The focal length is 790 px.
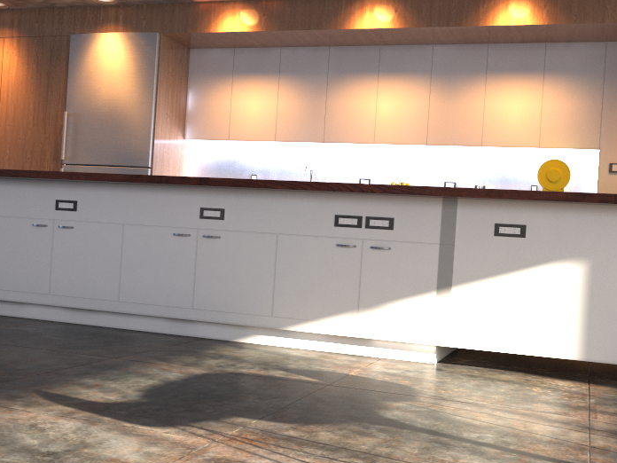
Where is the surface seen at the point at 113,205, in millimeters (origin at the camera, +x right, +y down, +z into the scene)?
(-1222, -163, 4951)

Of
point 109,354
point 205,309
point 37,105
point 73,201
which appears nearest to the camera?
point 109,354

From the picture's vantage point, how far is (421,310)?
4.27 metres

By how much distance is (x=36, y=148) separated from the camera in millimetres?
7724

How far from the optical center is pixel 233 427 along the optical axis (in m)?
2.61

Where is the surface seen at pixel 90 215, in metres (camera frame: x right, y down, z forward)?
(-1.37, -0.10, 5.00)

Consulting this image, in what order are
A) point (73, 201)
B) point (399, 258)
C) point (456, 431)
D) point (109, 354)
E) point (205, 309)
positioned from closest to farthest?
point (456, 431)
point (109, 354)
point (399, 258)
point (205, 309)
point (73, 201)

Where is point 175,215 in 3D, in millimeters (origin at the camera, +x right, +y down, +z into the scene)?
(-810, -99, 4798)

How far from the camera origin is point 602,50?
21.3ft

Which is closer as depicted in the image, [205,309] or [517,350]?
[517,350]

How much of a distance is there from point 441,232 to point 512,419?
144 cm

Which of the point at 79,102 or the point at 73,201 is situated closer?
the point at 73,201

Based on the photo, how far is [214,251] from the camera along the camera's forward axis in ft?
15.4

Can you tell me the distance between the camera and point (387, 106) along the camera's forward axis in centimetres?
711

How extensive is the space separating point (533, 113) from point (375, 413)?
14.5 ft

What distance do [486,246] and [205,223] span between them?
1.67m

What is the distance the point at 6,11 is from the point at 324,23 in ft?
11.0

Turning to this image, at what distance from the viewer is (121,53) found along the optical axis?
24.1ft

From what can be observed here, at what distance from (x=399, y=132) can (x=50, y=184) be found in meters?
3.21

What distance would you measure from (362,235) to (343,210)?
0.58ft

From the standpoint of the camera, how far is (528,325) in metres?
4.08

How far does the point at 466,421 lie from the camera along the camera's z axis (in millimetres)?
2902

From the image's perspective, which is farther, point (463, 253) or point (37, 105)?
point (37, 105)
